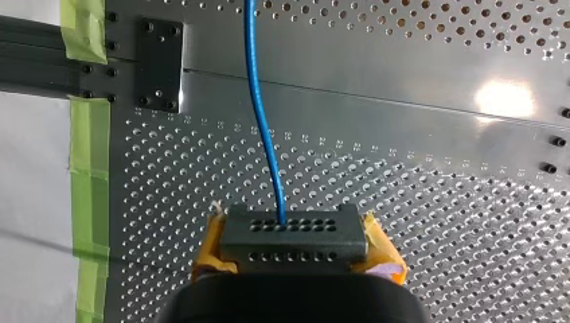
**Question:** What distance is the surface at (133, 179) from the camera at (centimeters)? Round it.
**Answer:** I'd say 50 centimeters.

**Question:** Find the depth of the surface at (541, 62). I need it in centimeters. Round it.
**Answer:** Roughly 41 centimeters.

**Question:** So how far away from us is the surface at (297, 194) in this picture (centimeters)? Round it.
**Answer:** Maybe 48 centimeters.

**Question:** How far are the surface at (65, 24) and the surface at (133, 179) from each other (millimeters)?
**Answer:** It comes to 190 millimeters.

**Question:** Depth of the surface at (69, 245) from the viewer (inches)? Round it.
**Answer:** Approximately 21 inches.

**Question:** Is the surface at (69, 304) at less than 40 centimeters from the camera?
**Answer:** No.

